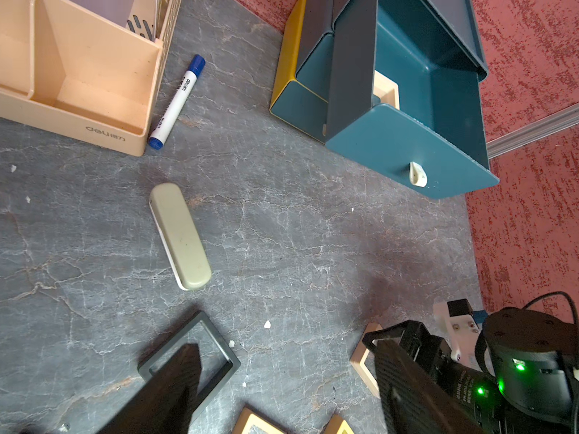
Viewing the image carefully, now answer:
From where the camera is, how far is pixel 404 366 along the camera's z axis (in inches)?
3.04

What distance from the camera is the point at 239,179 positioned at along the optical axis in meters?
0.335

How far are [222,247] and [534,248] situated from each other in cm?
75.9

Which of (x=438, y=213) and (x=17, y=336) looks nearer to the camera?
(x=17, y=336)

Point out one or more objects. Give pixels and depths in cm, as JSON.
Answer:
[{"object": "black box", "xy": [221, 357], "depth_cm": 27.1}]

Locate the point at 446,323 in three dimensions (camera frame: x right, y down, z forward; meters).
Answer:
(0.221, 0.140, 0.346)

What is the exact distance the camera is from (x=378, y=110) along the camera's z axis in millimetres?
179

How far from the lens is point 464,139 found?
29.5 cm

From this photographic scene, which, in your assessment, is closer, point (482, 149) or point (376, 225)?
point (482, 149)

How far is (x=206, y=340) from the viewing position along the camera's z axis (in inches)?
10.53

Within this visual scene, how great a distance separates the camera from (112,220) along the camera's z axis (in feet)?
0.809

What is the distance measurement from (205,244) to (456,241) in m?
0.626

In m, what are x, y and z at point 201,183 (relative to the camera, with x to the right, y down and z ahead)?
(-0.111, -0.039, 0.305)

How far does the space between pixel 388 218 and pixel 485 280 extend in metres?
0.422

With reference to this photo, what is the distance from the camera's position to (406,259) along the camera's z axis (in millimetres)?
494

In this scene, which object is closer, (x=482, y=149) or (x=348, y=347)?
(x=482, y=149)

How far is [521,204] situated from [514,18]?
428 millimetres

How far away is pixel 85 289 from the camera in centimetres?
22.3
